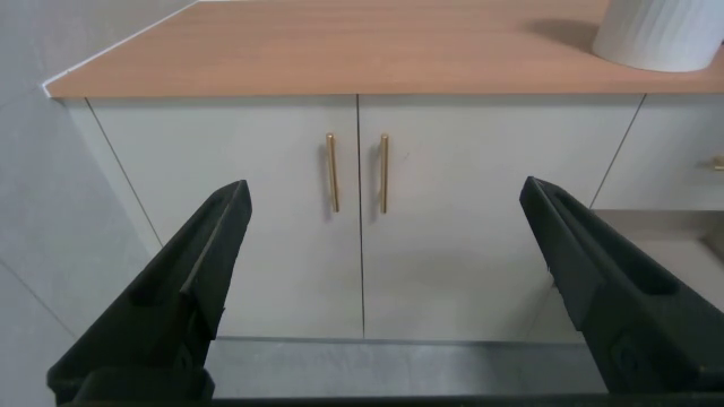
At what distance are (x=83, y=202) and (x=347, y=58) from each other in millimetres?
477

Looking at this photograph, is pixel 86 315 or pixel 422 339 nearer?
pixel 86 315

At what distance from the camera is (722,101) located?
50.4 centimetres

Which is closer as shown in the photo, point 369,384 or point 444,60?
point 444,60

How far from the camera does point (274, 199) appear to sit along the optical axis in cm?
64.1

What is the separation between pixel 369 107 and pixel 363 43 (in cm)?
19.2

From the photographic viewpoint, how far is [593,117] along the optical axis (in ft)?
1.714

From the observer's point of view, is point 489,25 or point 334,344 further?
point 334,344

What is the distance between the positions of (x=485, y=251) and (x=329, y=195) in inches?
12.74

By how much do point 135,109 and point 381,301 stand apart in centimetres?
59.3

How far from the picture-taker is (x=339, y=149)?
57.1 cm

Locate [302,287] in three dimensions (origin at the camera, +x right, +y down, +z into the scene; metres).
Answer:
(-0.124, 0.172, 0.800)

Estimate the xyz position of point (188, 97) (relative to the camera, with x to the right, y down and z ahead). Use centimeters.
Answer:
(-24.4, -15.7, 52.4)

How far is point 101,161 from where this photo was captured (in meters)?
0.604

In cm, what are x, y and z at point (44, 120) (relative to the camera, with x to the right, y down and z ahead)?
(-44.7, -12.5, 52.1)

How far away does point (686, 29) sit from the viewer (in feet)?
1.520

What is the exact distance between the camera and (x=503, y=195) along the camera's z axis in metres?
0.619

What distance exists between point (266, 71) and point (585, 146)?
0.486m

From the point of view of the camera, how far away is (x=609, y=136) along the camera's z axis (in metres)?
0.543

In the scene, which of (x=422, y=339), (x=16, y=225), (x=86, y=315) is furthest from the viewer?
(x=422, y=339)

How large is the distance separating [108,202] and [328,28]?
1.708ft

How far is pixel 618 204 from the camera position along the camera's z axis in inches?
24.59

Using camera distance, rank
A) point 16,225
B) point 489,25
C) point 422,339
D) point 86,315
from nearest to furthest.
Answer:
point 16,225 < point 86,315 < point 489,25 < point 422,339
